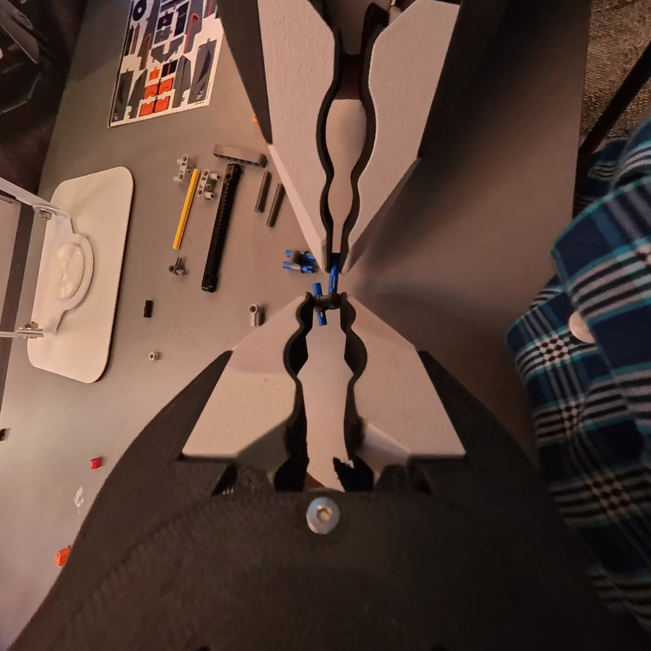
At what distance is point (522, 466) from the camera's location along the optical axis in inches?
2.38

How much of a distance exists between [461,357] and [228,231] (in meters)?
0.192

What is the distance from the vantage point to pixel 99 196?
297 mm

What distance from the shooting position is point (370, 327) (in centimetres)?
10.6

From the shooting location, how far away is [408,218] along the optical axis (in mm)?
161

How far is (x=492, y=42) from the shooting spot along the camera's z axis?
0.493ft

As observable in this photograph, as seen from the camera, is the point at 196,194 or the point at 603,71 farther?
the point at 603,71

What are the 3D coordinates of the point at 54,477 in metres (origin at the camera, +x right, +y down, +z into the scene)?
(-0.289, 0.162, 0.291)

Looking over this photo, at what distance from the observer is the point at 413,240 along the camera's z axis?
159 mm

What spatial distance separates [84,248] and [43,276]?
0.097 meters

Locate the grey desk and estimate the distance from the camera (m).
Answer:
[440,246], 0.152 m

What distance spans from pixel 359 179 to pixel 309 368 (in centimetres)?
11.4

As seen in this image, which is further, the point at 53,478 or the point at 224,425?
the point at 53,478

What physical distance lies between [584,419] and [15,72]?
600 millimetres

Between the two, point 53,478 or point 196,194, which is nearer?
point 196,194

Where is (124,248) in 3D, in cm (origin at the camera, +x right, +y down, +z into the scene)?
(-20.2, -7.7, 27.5)

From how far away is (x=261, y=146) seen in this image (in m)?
0.213

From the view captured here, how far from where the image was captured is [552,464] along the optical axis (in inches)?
3.13

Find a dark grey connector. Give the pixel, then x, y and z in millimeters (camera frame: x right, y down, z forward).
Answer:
(327, 302), at (1, -12, 142)
